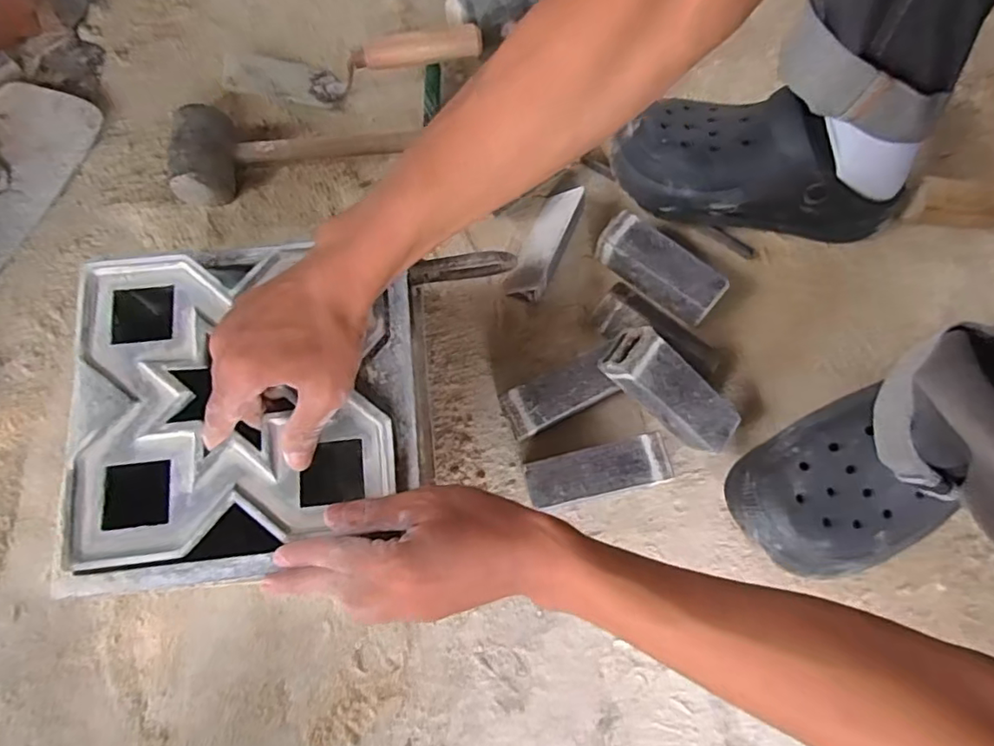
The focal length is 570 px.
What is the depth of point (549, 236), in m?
0.51
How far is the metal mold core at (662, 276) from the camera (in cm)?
52.3
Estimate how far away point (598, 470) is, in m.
0.45
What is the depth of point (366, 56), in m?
0.58
